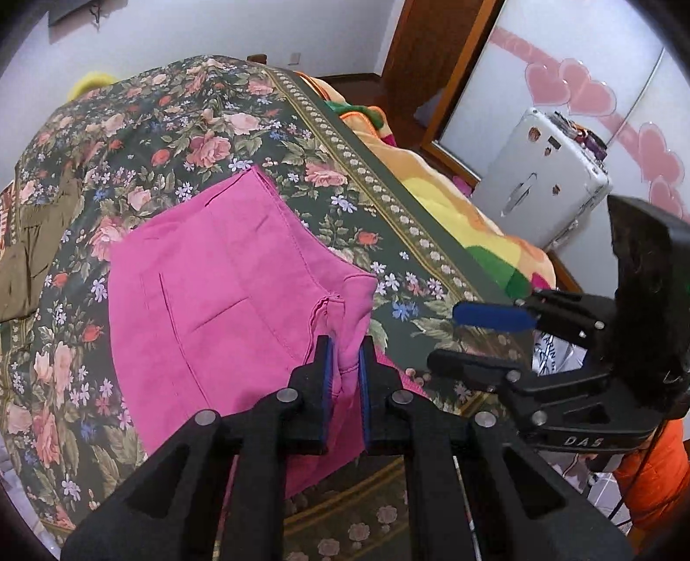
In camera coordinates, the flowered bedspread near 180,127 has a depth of 28 centimetres.
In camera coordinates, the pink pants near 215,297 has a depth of 17 centimetres.
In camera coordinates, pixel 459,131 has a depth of 112 centimetres.
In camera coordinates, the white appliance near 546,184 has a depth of 64 centimetres.
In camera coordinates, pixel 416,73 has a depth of 155 centimetres.
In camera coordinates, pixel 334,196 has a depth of 28 centimetres.
